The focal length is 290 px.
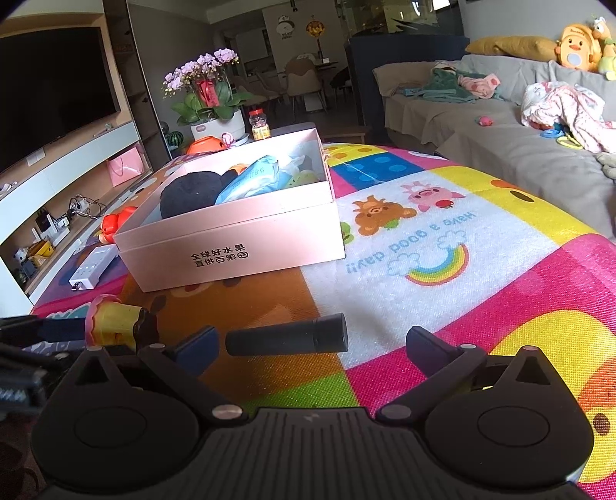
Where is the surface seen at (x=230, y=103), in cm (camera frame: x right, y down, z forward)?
(-36.7, -69.9, 110.8)

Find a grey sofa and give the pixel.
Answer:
[519, 154]

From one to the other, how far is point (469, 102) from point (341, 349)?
1351mm

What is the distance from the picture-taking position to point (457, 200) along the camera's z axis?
25.4 centimetres

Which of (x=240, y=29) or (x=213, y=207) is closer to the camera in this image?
(x=213, y=207)

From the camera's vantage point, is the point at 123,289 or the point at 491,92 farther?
the point at 491,92

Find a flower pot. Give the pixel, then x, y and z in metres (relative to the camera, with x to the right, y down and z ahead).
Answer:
(215,119), at (-0.432, -0.623, 1.107)

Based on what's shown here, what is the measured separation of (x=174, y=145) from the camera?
2693mm

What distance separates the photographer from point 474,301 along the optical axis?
0.162 meters

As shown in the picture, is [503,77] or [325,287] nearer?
[325,287]

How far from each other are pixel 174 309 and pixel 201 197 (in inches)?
4.79

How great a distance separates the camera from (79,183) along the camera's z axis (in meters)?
1.642

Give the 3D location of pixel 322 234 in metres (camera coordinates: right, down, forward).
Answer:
(0.007, -0.019, 0.215)

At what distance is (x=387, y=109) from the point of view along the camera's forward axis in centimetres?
165.7

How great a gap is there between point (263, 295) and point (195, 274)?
69 millimetres

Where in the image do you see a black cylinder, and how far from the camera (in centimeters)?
[287, 338], 15.8 centimeters

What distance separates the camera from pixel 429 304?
172 mm

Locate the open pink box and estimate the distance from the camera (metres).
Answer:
(231, 245), 0.218 metres

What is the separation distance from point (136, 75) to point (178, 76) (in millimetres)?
1818

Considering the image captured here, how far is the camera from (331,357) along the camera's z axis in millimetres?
161

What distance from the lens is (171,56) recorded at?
8.847 ft
